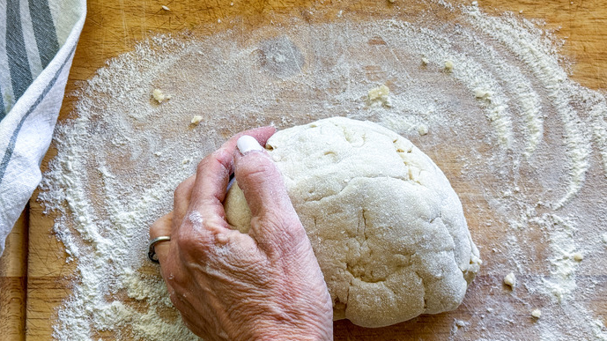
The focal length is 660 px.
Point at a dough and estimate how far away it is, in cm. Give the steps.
Position in the image: (373, 219)
Opposite edges: (284, 129), (455, 306)
Span in pixels = sqrt((455 - 284)**2 + (306 - 129)**2) = 246 px
Real span ~ 18.0 cm
Depth = focal length * real span / span in pixels = 660 * 18.0 / 246 = 48.3 cm
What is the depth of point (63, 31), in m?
0.573
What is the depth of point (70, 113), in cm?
58.4
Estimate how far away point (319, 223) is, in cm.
47.8
